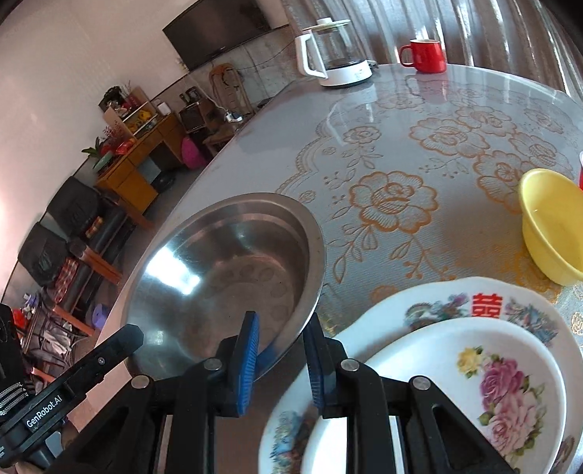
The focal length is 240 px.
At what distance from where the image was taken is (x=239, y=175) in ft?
1.166

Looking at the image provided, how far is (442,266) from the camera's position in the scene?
0.514 ft

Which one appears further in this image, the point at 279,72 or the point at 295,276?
the point at 279,72

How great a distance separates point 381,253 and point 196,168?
8.923 feet

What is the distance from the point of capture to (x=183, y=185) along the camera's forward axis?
95.18 inches

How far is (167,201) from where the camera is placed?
2346mm

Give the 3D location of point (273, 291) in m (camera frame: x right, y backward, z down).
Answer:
(-0.014, -0.185, 0.042)

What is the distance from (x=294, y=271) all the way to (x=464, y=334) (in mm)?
129

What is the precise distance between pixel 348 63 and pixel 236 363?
585 mm

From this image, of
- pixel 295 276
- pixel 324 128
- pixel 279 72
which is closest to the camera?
pixel 295 276

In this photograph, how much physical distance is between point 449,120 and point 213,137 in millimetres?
2019

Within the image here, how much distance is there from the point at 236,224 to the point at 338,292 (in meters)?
0.104

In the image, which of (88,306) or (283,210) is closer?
(283,210)

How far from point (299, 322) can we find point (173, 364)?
4.51 inches

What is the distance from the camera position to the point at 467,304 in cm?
10.1

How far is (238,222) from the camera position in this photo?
0.679 feet

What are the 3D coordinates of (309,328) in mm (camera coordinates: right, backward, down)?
(8, -103, 41)

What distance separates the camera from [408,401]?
58 millimetres

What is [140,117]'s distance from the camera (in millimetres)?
2297

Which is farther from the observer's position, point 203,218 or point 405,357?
point 203,218

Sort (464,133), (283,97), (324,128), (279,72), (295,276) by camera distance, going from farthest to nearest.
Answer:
(279,72) > (283,97) > (324,128) > (464,133) > (295,276)

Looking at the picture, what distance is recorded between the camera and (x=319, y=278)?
0.127m

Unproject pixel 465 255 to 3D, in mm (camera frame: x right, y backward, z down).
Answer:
(138, -153, 12)
